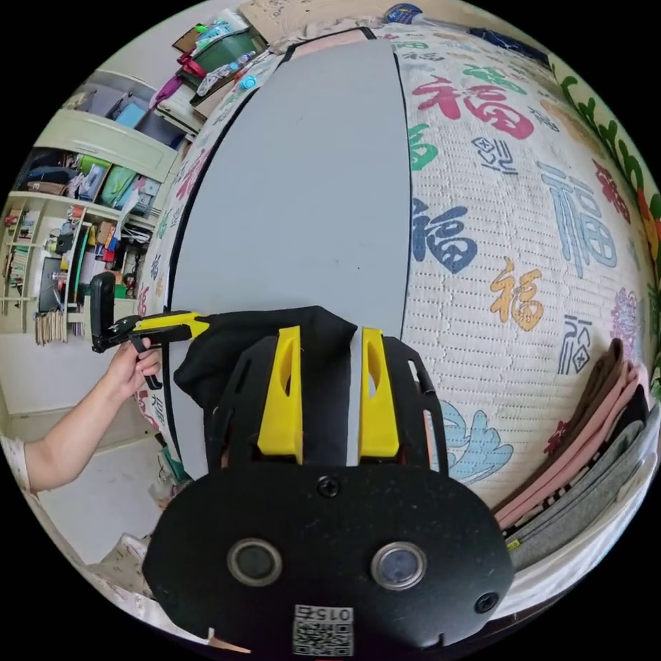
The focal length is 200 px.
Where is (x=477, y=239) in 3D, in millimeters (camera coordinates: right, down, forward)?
(173, -109, 183)

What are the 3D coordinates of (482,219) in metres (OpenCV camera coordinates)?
(0.185, -0.137, 0.178)

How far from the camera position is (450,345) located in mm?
200

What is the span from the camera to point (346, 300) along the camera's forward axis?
0.772 ft

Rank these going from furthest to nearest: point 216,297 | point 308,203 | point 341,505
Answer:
1. point 216,297
2. point 308,203
3. point 341,505

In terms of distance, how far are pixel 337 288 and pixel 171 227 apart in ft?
2.030

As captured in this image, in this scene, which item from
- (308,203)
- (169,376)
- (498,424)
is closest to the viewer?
(498,424)

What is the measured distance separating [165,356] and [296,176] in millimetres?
511

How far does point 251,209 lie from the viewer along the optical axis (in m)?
0.301

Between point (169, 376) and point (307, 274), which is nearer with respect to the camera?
point (307, 274)

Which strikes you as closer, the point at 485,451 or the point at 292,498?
the point at 292,498

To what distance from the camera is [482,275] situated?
0.599 ft

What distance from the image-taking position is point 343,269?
0.237m

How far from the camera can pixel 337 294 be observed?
0.239m

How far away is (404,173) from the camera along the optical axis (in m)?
0.209

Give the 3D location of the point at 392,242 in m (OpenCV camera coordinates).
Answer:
(0.073, -0.104, 0.216)

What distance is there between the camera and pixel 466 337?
0.193 meters

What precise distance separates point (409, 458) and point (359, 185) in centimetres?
29.8

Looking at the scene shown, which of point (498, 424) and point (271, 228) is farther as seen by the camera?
point (271, 228)

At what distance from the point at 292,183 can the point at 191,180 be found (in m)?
0.530

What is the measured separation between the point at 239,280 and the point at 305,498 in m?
0.324

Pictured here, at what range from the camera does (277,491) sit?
42 millimetres

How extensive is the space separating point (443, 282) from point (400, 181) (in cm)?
14.6
